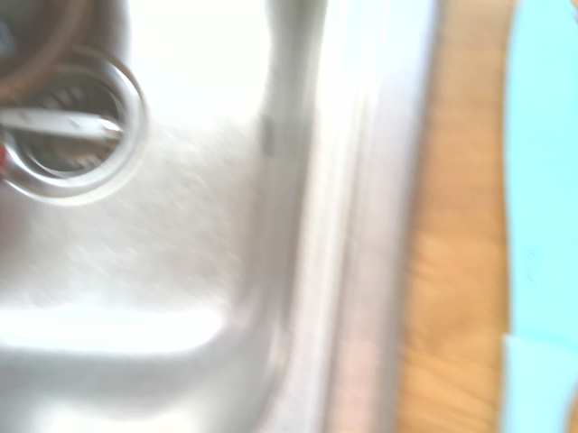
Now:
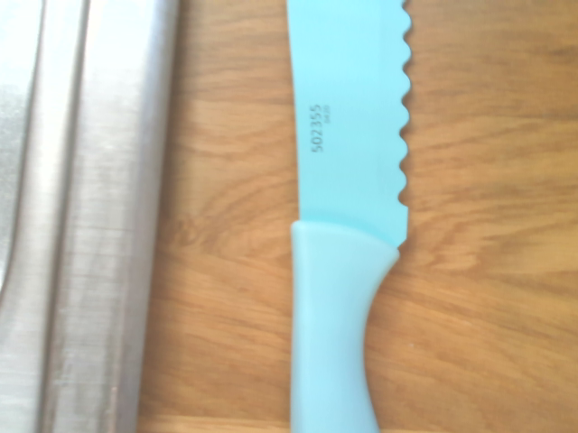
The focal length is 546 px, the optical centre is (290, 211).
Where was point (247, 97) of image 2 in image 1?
[463, 232]
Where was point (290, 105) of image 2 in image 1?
[500, 242]
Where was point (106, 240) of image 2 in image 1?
[366, 349]
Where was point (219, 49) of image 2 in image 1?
[441, 193]
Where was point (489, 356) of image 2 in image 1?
out of view
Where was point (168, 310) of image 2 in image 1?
[398, 398]
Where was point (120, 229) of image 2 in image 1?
[376, 341]
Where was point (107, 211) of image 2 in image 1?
[367, 327]
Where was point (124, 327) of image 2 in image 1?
[379, 416]
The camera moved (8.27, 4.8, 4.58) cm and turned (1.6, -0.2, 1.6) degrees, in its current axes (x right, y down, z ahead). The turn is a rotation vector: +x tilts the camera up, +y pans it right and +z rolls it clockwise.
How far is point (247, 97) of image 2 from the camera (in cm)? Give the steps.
Match in image 1: (463, 232)
Lens distortion: small
With the camera's turn undone = (463, 232) rotated by (-1.6, 0.2, -1.6) degrees = (466, 242)
Disparity in x = 466 - 247 = 219 px
Pixels from centre = 466 - 290 = 176 px
Depth = (focal length * move right - pixels from centre * move ahead) / disparity = (546 * 8.27 - 176 * 4.58) / 219 = (4515.42 - 806.08) / 219 = 3709.34 / 219 = 16.9 cm
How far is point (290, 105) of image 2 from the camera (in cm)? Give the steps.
Match in image 1: (500, 242)
Lens distortion: small
With the camera's turn undone = (500, 242) rotated by (-1.6, 0.2, -1.6) degrees = (504, 251)
Disparity in x = 504 - 290 = 214 px
Pixels from centre = 504 - 290 = 214 px
Depth = (focal length * move right - pixels from centre * move ahead) / disparity = (546 * 8.27 - 214 * 4.58) / 214 = (4515.42 - 980.12) / 214 = 3535.3 / 214 = 16.5 cm
